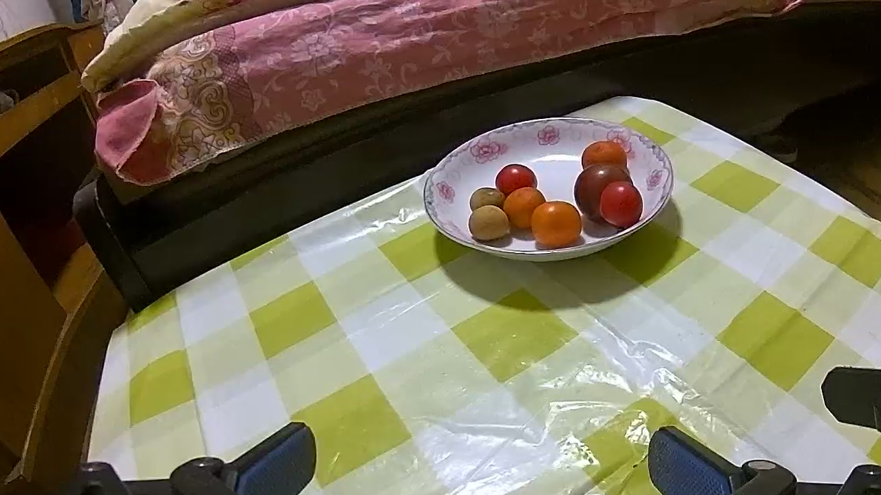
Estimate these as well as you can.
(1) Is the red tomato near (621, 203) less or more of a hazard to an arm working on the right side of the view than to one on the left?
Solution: more
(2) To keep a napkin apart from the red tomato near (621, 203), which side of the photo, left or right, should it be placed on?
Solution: left
